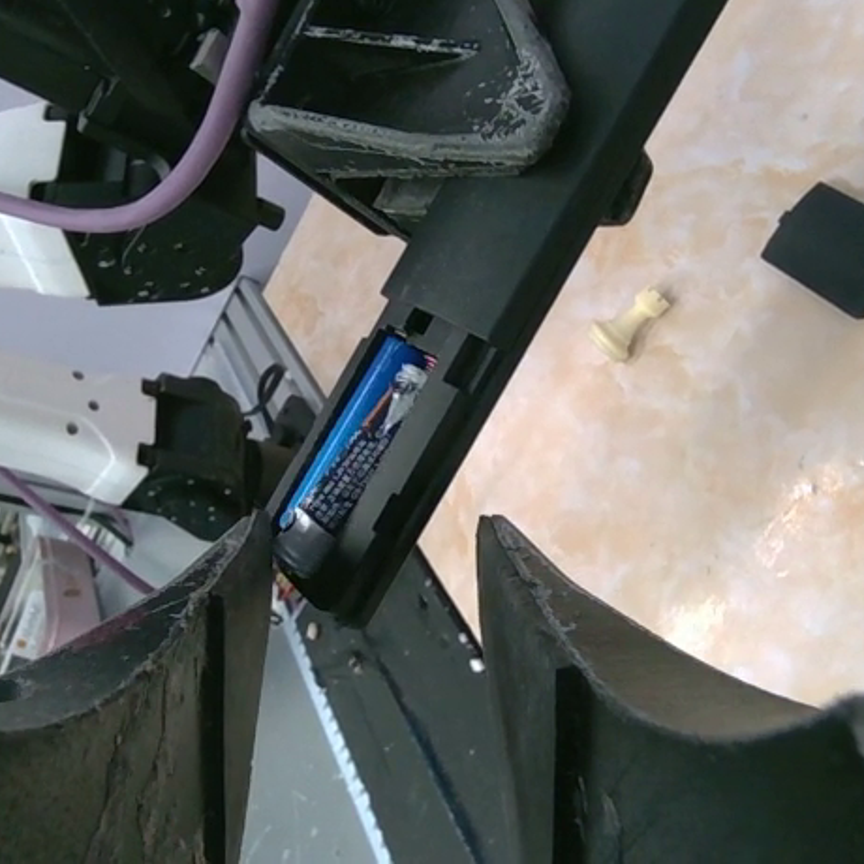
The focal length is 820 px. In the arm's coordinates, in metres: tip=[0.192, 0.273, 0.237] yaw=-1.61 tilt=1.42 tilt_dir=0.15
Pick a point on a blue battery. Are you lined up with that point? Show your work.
Blue battery: at (361, 455)
Going straight down, the gripper lands at: (375, 530)
Gap right in the image ≈ 0.005 m
Gap up in the image ≈ 0.012 m
Image right, in the arm's axes = (cos(yaw), sin(yaw)) = (cos(-1.61), sin(-1.61)) = (-0.039, -0.999)
Image up, in the arm's axes = (-sin(yaw), cos(yaw)) = (0.999, -0.039)
Move = gap right · image right + gap up · image up = 0.005 · (-0.039, -0.999) + 0.012 · (0.999, -0.039) = (0.012, -0.005) m
New position = tip + move = (0.192, 0.273) + (0.012, -0.005) = (0.204, 0.268) m
Length of the move = √(0.012² + (-0.005)²) = 0.013 m
Lined up (within 0.02 m)? 0.013 < 0.02, so yes
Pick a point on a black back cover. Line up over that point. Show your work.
Black back cover: at (844, 248)
Going straight down, the gripper lands at: (375, 530)
Gap right in the image ≈ 0.027 m
Gap up in the image ≈ 0.159 m
Image right, in the arm's axes = (cos(yaw), sin(yaw)) = (cos(-1.61), sin(-1.61)) = (-0.039, -0.999)
Image up, in the arm's axes = (-sin(yaw), cos(yaw)) = (0.999, -0.039)
Move = gap right · image right + gap up · image up = 0.027 · (-0.039, -0.999) + 0.159 · (0.999, -0.039) = (0.158, -0.033) m
New position = tip + move = (0.192, 0.273) + (0.158, -0.033) = (0.350, 0.240) m
Length of the move = √(0.158² + (-0.033)²) = 0.161 m
Lined up before moving (within 0.02 m)? 0.161 ≥ 0.02, so no
